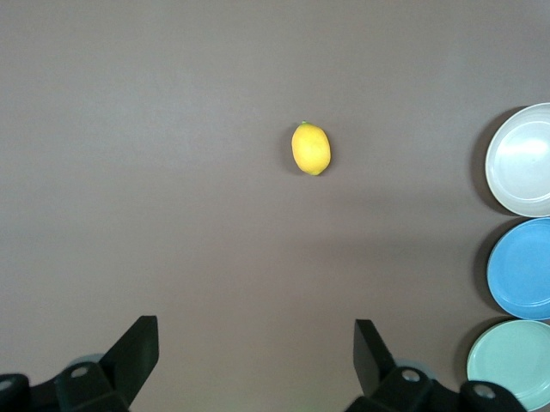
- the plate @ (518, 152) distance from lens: 58.8 cm
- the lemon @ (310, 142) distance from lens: 54.8 cm
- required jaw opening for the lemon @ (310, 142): 6.3 cm
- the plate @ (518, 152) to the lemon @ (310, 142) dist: 37.8 cm
